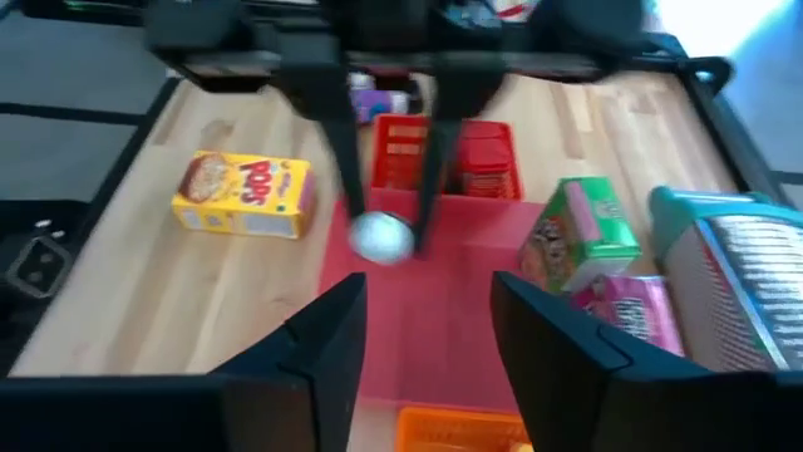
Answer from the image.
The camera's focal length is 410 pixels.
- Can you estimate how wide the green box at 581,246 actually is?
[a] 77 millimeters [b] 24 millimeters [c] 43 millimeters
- [a] 77 millimeters
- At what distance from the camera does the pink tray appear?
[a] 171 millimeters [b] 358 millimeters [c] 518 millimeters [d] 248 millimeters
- [b] 358 millimeters
